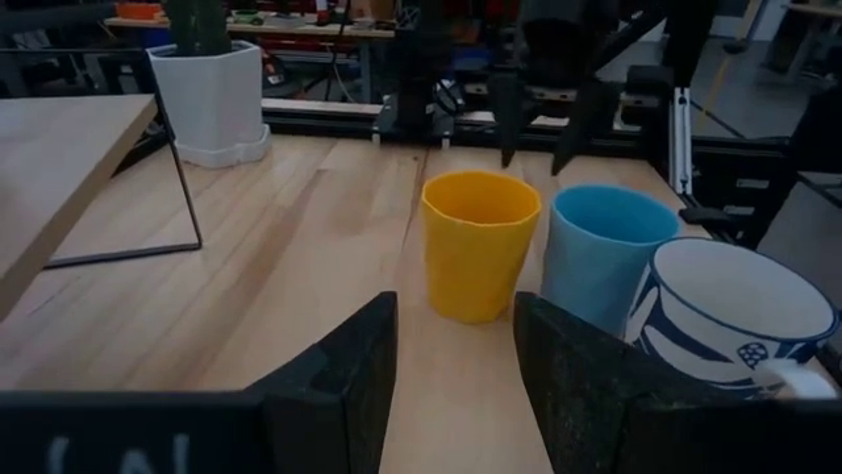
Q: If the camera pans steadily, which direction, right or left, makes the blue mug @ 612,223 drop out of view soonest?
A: left
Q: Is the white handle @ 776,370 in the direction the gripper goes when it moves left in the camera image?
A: no
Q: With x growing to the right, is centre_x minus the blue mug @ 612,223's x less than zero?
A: yes
